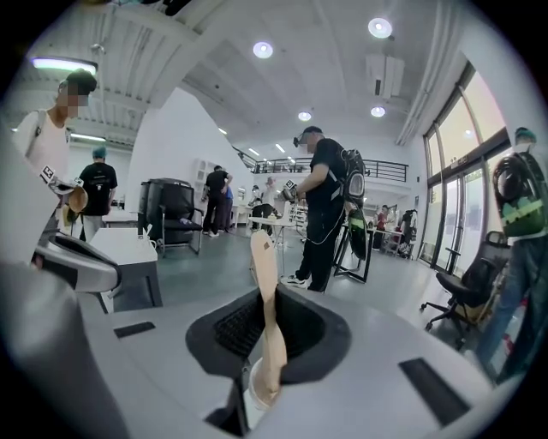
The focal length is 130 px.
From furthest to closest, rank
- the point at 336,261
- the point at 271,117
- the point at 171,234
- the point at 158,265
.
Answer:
the point at 271,117 > the point at 336,261 > the point at 171,234 > the point at 158,265

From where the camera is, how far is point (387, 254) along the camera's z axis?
3241mm

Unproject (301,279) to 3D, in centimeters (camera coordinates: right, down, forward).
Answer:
(30.3, 58.9, 130.9)

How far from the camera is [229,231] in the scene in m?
3.58

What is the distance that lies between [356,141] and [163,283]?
24.492 feet

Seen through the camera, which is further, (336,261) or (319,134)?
(336,261)

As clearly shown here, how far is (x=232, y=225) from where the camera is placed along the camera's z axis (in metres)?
4.24

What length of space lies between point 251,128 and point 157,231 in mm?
7378

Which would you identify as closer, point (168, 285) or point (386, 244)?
point (168, 285)

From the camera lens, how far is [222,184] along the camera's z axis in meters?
2.61

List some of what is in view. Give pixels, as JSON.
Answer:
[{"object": "toothbrush", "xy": [266, 292]}]

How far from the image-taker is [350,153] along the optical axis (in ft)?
2.58

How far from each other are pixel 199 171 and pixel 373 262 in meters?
4.70

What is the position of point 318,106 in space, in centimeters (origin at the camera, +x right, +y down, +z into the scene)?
(188.2, -485.4, 411.2)

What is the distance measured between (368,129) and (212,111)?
7663 mm

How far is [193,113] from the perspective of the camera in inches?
94.08

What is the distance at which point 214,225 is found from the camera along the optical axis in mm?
2720

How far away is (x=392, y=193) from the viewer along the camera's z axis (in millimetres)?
4317
